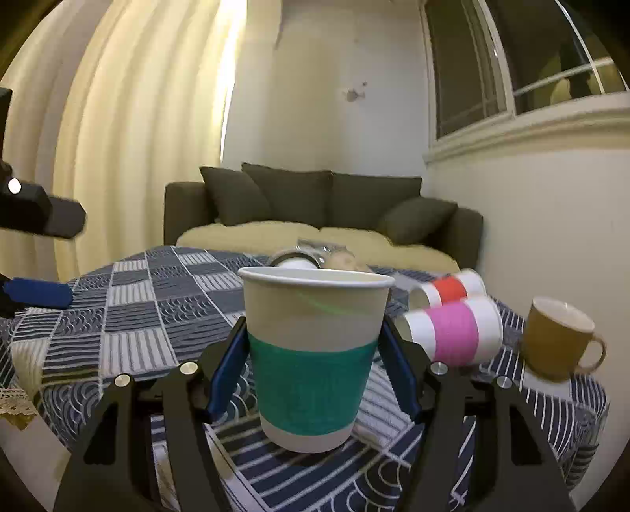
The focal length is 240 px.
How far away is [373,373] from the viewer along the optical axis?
194mm

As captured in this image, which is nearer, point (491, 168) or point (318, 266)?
point (318, 266)

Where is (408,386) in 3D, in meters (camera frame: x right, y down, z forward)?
(0.033, 0.043, 0.070)

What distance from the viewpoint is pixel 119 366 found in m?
0.144

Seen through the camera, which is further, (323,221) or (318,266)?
(323,221)

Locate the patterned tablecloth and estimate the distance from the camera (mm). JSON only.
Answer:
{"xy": [130, 315], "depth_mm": 227}

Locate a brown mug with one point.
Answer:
(557, 339)

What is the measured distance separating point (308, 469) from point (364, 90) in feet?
5.843

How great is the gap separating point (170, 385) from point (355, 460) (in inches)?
4.44

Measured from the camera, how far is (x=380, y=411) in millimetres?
147

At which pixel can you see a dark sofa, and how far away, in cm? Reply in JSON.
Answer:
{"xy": [315, 205], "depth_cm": 135.2}

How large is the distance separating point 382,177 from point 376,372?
131.8 centimetres

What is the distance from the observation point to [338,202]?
135.2cm

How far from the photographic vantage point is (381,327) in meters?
0.107

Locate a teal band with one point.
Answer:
(313, 362)

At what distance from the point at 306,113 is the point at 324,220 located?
2.462 ft

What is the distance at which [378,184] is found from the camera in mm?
1292

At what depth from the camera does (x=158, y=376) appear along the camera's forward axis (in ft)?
0.496

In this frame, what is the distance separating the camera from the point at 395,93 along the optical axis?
128.5 centimetres

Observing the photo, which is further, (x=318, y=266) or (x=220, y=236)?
(x=220, y=236)

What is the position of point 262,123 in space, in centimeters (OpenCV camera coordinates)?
(-33.9, -92.9, 141.5)
